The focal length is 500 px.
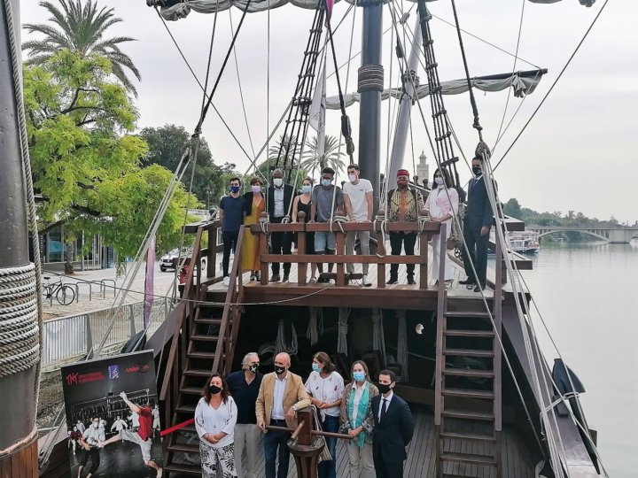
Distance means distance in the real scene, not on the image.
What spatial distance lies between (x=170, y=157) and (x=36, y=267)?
44.2 meters

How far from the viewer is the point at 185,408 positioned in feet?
16.6

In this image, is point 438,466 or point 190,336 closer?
point 438,466

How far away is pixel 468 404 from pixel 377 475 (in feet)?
8.08

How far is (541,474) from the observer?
452 cm

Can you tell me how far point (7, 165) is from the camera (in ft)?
5.58

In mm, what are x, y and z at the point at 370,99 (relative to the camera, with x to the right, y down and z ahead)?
(778, -2094, 7469)

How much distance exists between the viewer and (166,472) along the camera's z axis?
4.72m

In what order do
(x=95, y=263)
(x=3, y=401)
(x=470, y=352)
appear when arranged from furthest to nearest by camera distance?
1. (x=95, y=263)
2. (x=470, y=352)
3. (x=3, y=401)

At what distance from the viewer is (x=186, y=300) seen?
5.24 m

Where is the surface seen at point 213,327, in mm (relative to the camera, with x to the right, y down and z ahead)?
(-1279, 1075, 6012)

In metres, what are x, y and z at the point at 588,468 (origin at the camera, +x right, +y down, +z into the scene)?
(2.10, 1.79, 3.87)

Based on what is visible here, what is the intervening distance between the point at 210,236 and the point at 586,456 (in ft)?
15.2

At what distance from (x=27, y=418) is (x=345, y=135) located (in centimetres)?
670

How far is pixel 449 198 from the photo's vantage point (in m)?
5.47

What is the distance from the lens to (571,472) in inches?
150

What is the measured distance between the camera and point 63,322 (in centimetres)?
952

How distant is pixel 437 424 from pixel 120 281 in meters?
20.7

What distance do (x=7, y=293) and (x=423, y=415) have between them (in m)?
5.76

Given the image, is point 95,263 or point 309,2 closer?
point 309,2

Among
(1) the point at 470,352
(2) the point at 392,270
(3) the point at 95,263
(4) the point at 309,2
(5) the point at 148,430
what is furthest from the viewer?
(3) the point at 95,263

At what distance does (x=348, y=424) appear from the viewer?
403 cm
